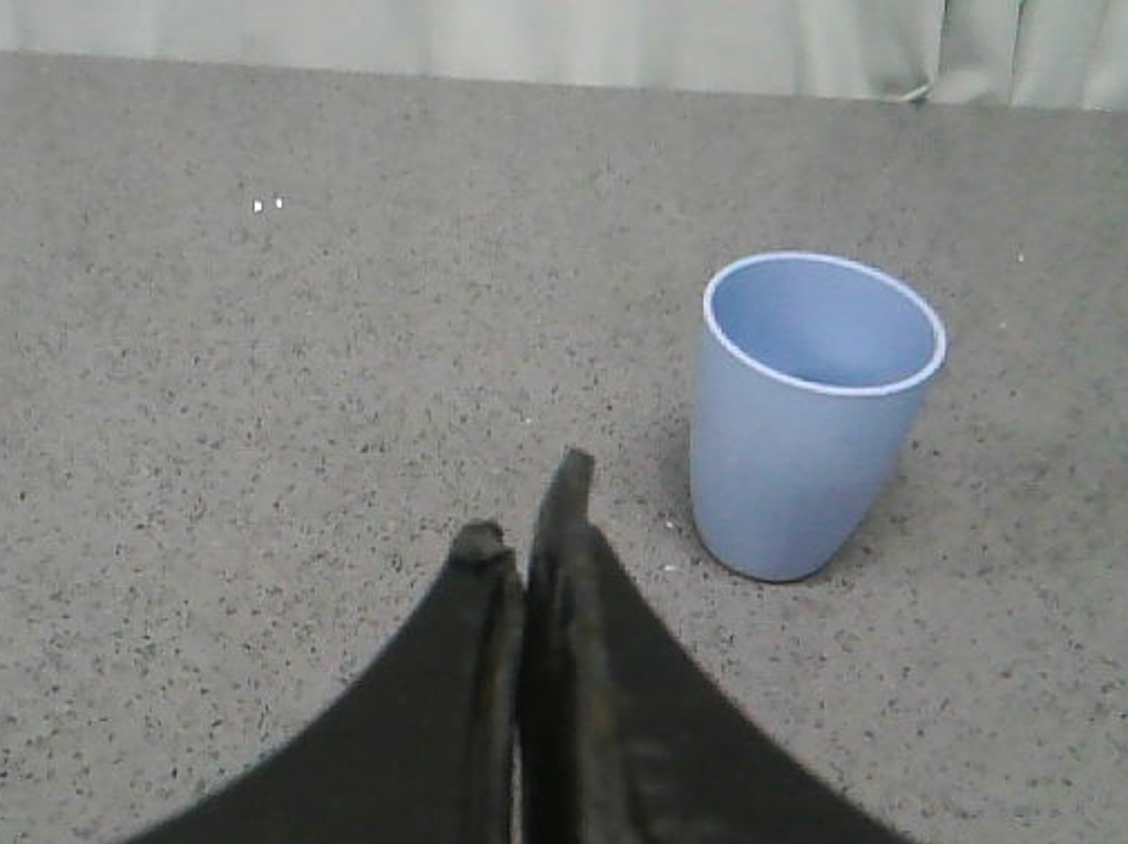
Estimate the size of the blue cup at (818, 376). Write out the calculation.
Real span ≈ 11.7 cm
Endpoints: (793, 578), (833, 257)
Apparent span = √((833 − 793)² + (578 − 257)²) = 323 px
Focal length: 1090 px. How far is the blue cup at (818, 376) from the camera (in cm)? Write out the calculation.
Distance from the camera = focal length × real span / apparent span = 1090 × 11.7 / 323 = 39.5 cm
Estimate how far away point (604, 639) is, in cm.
9.2
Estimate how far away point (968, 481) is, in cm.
45.9
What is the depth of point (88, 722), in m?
0.346
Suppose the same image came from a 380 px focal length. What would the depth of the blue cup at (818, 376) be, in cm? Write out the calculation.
Distance from the camera = focal length × real span / apparent span = 380 × 11.7 / 323 = 13.8 cm
